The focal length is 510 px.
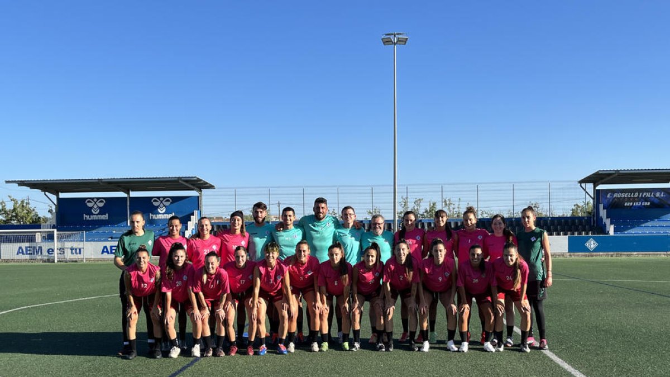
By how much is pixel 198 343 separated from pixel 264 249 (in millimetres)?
1274

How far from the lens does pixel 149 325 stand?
19.0ft

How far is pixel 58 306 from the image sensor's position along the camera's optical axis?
360 inches

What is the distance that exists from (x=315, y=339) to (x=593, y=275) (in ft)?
36.4

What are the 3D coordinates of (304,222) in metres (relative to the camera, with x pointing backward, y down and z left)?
(-6.65, 0.44, 0.40)

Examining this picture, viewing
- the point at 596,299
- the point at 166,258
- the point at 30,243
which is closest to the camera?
the point at 166,258

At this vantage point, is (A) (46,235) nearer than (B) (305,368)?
No

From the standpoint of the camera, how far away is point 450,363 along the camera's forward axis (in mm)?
5219

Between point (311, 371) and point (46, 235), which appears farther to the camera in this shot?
point (46, 235)

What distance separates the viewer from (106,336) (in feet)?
21.9

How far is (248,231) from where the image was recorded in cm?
661

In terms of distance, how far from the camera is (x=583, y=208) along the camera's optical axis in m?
39.2

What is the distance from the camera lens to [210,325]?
5977 mm

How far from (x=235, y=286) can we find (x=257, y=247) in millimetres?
684

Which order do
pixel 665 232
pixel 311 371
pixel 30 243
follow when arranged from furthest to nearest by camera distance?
pixel 665 232 → pixel 30 243 → pixel 311 371

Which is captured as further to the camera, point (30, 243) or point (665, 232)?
point (665, 232)

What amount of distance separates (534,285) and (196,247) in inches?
160

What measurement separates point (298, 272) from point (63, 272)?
1388cm

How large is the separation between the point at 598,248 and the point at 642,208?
7093 mm

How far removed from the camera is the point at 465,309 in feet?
19.1

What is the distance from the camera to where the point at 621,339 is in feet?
20.2

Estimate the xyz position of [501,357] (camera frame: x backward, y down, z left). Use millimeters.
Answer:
(-5473, 1817, -1790)

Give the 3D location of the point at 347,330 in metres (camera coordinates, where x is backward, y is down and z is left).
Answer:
(-5.98, 1.67, -0.15)
